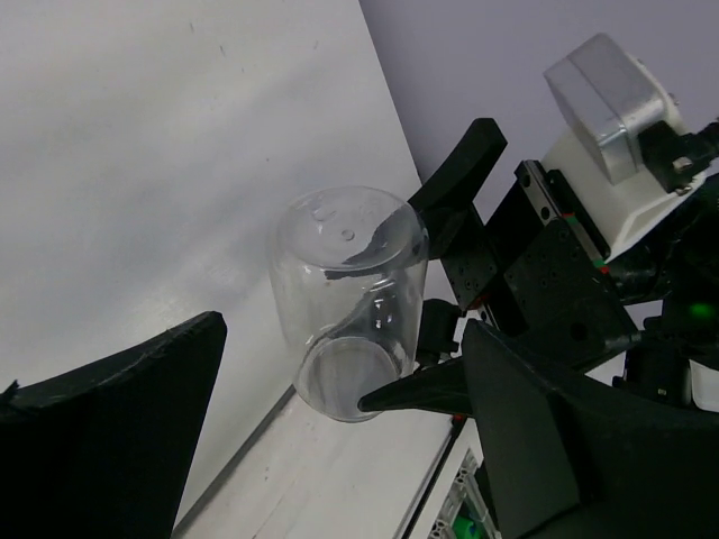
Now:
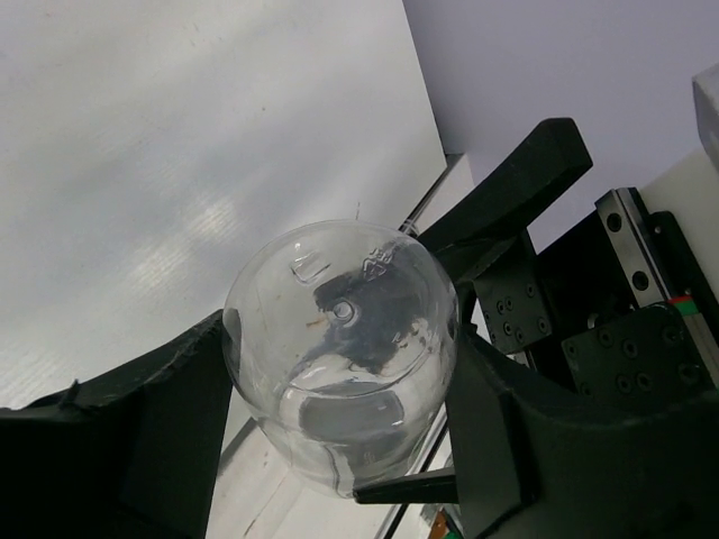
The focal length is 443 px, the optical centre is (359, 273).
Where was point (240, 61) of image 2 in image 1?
[248, 120]
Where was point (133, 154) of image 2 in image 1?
[161, 192]
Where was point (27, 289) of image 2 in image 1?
[73, 297]
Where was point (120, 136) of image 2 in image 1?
[152, 177]
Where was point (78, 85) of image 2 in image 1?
[122, 138]
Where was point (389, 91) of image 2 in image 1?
[373, 146]
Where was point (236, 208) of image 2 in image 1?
[243, 239]
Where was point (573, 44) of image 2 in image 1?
[527, 103]
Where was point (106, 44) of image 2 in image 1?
[145, 107]
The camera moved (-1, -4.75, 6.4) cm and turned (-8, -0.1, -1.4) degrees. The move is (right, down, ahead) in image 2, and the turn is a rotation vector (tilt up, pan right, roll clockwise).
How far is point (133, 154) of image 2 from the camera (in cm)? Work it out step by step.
In image 1: (161, 192)
Lens distortion: small
Without the rotation = (161, 192) rotated by (8, 0.1, 1.4) degrees = (157, 121)
Shift in y = 121 − 154 = -33 px
Pixels from centre = 121 − 273 = -152 px
Depth = (focal length × move down − pixels from centre × move ahead) ÷ shift = (443 × (-4.75) − (-152) × 6.4) ÷ (-33) = (-2104.25 − (-972.8)) ÷ (-33) = -1131.45 ÷ (-33) = 34.3 cm
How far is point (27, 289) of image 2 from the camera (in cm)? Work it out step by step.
In image 1: (73, 297)
Lens distortion: small
Without the rotation = (73, 297) rotated by (8, 0.1, 1.4) degrees = (73, 228)
Shift in y = 228 − 289 = -61 px
Pixels from centre = 228 − 273 = -45 px
Depth = (focal length × move down − pixels from centre × move ahead) ÷ shift = (443 × (-4.75) − (-45) × 6.4) ÷ (-61) = (-2104.25 − (-288)) ÷ (-61) = -1816.25 ÷ (-61) = 29.8 cm
